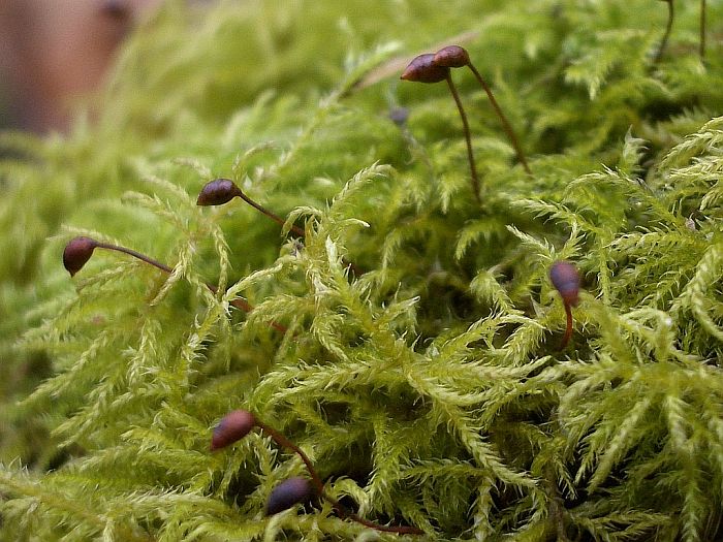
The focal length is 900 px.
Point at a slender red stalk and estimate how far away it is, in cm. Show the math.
Position in the image: (88, 246)
Edges: (67, 244), (286, 328)
Span in pixels = sqrt((286 - 67)^2 + (328 - 244)^2) = 235 px
Actual span ≈ 1.1 cm
Depth = focal length * actual span / span in pixels = 900 * 1.1 / 235 = 4.2 cm
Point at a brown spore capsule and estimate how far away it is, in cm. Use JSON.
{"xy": [425, 70], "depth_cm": 4.3}
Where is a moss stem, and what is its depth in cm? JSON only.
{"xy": [466, 137], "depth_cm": 4.6}
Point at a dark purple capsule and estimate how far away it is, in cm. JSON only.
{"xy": [288, 495], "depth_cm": 3.6}
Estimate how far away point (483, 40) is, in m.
0.06
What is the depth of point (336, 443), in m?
0.04
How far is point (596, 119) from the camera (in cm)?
5.0
